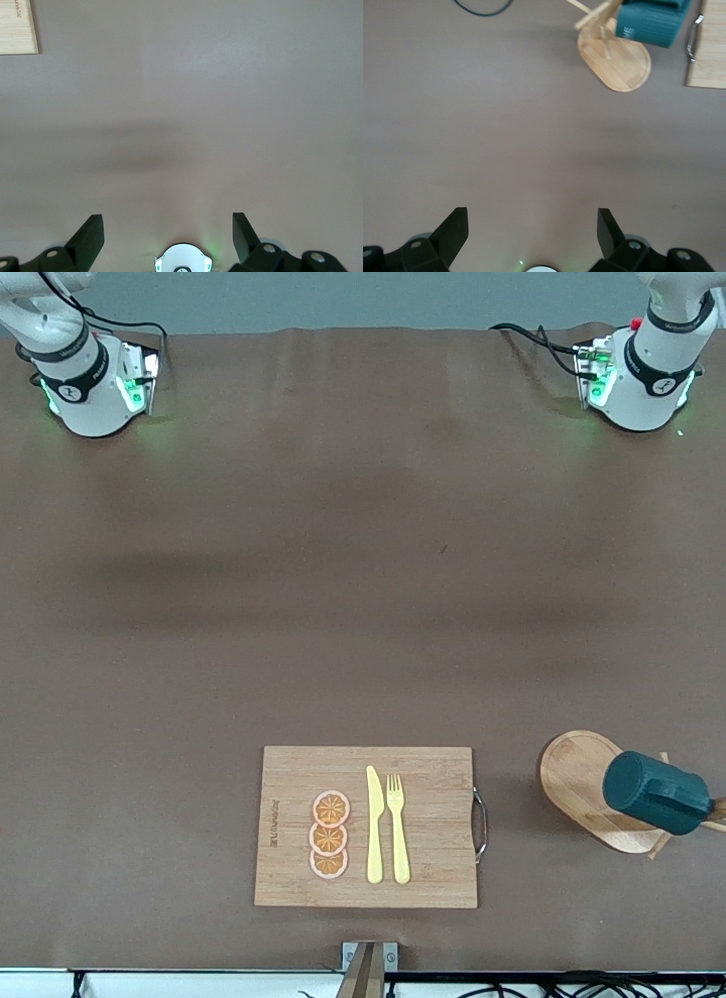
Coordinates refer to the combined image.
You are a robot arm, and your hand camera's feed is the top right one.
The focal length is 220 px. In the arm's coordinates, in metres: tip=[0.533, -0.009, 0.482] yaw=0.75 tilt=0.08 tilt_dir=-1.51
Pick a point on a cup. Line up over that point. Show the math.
Cup: at (652, 23)
Spot straight below the gripper: (551, 134)
Gap right in the picture ≈ 0.177 m
Gap up in the picture ≈ 0.214 m
Picture right, in the arm's axes = (cos(yaw), sin(yaw)) = (cos(0.75), sin(0.75)) = (0.732, 0.682)
Picture up, in the arm's axes = (-sin(yaw), cos(yaw)) = (-0.682, 0.732)
Move = gap right × picture right + gap up × picture up = 0.177 × (0.732, 0.682) + 0.214 × (-0.682, 0.732) = (-0.016, 0.277) m
Target = tip + move = (0.533, -0.009) + (-0.016, 0.277) = (0.517, 0.268) m
Distance to move = √((-0.016)² + 0.277²) = 0.277 m
Lined up to begin with (within 0.02 m)? 0.277 ≥ 0.02, so no
